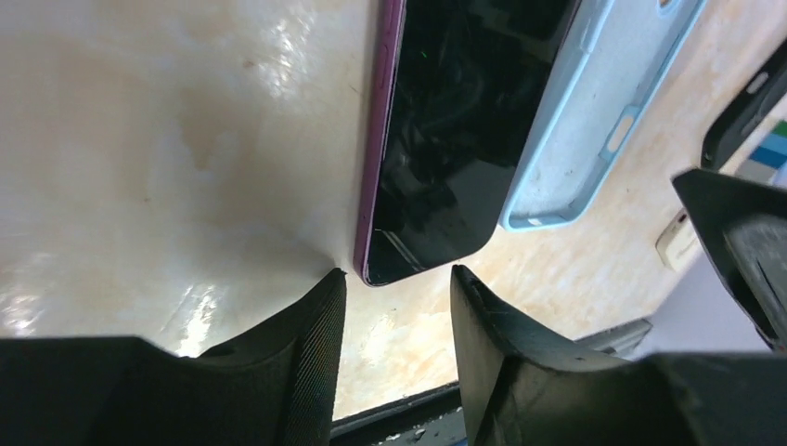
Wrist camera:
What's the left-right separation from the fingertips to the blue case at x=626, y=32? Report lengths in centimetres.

right by 9.8

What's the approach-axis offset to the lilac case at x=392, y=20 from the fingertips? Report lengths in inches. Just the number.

1.0

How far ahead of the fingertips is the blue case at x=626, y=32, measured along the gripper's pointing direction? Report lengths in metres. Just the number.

0.093

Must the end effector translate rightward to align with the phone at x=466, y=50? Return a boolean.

true

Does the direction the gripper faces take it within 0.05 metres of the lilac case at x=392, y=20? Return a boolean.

false

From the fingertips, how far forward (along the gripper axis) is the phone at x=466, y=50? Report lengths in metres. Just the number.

0.034

